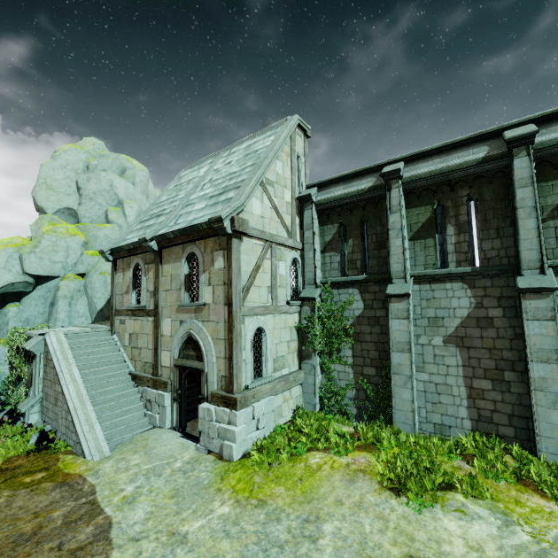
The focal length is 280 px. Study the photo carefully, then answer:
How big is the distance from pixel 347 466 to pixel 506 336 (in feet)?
20.3

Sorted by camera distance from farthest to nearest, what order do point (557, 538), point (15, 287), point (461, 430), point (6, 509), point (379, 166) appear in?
point (15, 287) → point (379, 166) → point (461, 430) → point (6, 509) → point (557, 538)

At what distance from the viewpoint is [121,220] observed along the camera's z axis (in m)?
21.5

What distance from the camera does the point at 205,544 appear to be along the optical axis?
569cm

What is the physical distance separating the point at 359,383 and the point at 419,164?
849cm

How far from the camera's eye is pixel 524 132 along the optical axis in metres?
8.24

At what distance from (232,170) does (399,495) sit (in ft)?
41.3

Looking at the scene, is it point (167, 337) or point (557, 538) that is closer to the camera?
point (557, 538)

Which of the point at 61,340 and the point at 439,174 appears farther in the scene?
the point at 61,340

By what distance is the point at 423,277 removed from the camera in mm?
10194

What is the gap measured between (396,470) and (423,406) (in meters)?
3.44

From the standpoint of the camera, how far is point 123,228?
70.0 feet

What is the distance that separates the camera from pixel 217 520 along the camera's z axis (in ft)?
20.7

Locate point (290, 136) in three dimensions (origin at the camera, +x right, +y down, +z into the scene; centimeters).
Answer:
(55, -655, 1307)

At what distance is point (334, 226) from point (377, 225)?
74.7 inches

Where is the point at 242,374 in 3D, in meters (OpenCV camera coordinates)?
(-1.20, 3.12, 9.28)

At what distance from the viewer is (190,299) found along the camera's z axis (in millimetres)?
10736

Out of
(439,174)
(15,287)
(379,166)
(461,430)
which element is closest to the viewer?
(461,430)

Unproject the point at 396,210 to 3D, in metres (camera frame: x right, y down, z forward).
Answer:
(4.39, -2.57, 10.58)

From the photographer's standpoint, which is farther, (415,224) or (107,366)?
(107,366)

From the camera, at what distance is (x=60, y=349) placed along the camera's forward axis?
1161 cm

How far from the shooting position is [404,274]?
10.3 meters

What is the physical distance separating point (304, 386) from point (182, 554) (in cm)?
707
